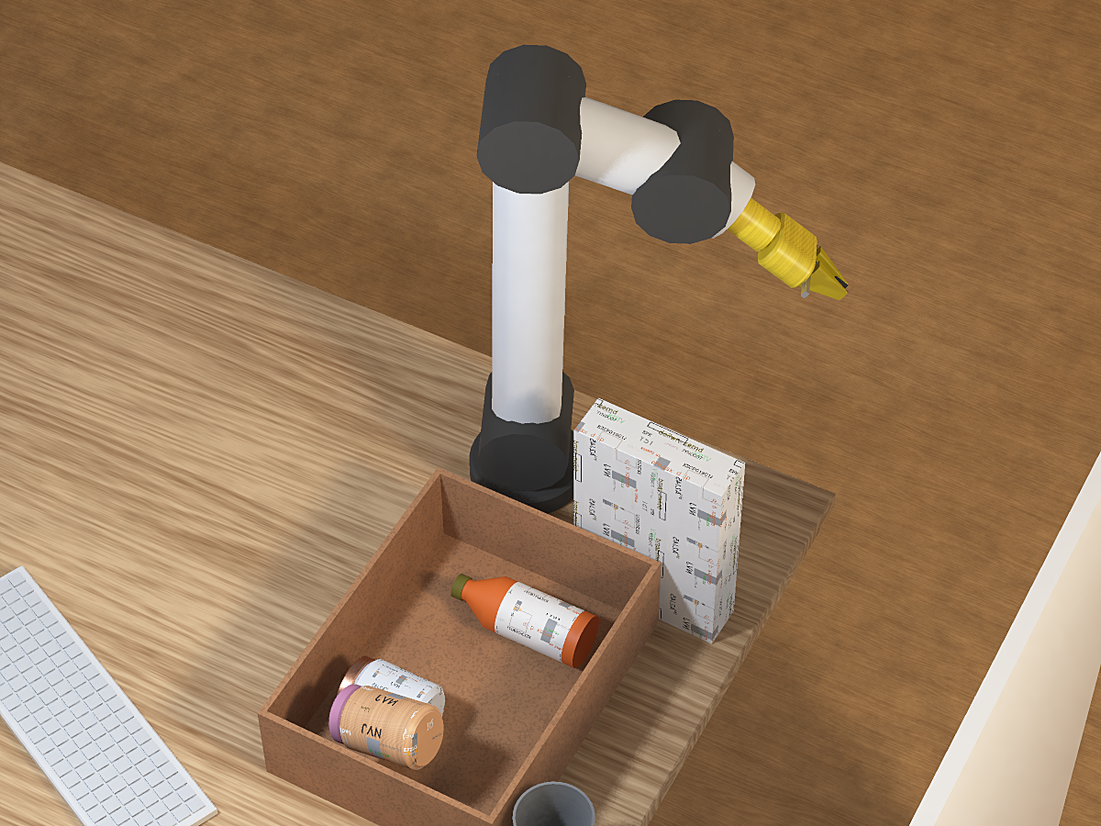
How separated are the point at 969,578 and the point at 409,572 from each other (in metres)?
1.469

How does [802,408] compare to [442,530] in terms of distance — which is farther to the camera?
[802,408]

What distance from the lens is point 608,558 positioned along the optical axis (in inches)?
125.29

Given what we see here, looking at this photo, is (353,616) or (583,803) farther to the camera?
(353,616)

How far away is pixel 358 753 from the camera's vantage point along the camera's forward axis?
312.1 centimetres

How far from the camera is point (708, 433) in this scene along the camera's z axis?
4659mm

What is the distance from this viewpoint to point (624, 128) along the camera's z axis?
2.935m

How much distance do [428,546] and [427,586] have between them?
5.3 centimetres

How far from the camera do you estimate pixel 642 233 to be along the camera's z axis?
496.5cm

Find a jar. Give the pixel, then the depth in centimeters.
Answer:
[386, 725], 297.1 centimeters

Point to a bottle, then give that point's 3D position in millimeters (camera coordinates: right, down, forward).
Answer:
[529, 617], at (-24, 239, 3167)

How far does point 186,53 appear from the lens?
208.01 inches

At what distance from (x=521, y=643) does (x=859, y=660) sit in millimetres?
1285

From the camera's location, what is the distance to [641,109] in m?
5.175

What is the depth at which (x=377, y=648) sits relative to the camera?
321.5 centimetres

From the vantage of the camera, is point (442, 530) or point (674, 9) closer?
point (442, 530)

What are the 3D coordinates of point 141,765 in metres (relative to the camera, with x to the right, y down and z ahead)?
(-0.467, 0.403, 3.095)

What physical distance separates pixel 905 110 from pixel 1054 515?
3.253ft

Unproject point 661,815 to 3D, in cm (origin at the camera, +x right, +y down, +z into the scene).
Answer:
(17.0, 61.9, 417.0)
